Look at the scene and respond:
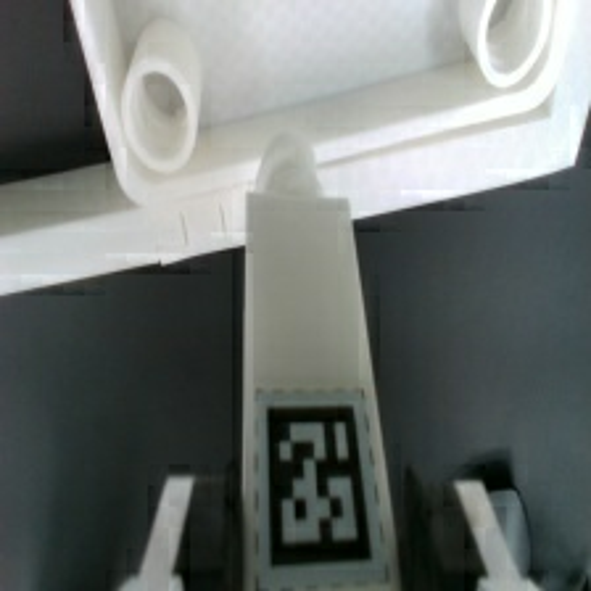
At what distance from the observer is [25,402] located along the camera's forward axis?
292mm

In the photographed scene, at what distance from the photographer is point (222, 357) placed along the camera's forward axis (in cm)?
29.1

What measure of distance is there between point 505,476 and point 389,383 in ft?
0.456

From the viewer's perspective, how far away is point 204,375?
29.6 centimetres

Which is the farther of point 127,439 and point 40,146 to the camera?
point 127,439

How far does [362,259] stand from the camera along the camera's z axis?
268 mm

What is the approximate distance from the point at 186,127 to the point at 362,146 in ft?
0.285

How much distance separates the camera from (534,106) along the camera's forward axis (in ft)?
0.693

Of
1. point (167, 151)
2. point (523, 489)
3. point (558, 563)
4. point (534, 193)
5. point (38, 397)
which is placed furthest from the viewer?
point (558, 563)

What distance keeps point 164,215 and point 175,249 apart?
1.3 centimetres

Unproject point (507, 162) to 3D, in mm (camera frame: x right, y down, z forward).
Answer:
(109, -38, 218)

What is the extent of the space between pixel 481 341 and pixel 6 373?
1.087 ft

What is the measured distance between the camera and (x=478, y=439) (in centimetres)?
34.9

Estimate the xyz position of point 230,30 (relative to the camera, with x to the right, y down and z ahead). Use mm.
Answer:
(-34, -73, 207)

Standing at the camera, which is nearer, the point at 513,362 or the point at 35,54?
the point at 35,54

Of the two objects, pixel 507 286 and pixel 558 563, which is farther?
pixel 558 563

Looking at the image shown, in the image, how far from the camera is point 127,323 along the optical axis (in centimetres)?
27.3

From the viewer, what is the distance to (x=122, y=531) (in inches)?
14.06

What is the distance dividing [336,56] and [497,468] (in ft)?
0.872

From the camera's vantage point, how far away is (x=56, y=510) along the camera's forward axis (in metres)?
0.339

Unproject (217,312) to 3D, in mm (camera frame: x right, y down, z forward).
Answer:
(-54, 8, 275)

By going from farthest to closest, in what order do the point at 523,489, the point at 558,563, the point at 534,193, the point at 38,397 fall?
the point at 558,563 > the point at 523,489 > the point at 38,397 > the point at 534,193
